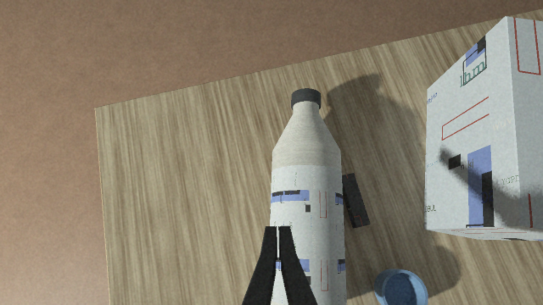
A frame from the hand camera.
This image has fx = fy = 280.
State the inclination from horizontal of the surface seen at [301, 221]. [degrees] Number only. 13
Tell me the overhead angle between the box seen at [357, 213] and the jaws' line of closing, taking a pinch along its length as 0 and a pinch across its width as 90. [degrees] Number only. 78
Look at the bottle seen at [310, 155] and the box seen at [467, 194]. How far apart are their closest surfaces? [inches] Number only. 3.5
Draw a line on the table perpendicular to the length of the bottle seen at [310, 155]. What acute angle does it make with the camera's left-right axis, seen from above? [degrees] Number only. 2
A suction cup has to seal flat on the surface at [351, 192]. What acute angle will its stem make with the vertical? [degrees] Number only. 1
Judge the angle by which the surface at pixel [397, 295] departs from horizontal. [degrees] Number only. 0
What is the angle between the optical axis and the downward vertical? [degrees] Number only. 17
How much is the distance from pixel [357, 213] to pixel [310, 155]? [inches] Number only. 3.3
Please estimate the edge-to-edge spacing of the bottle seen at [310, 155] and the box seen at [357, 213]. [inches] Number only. 0.4
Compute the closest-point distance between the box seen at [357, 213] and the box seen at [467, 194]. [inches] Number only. 2.2
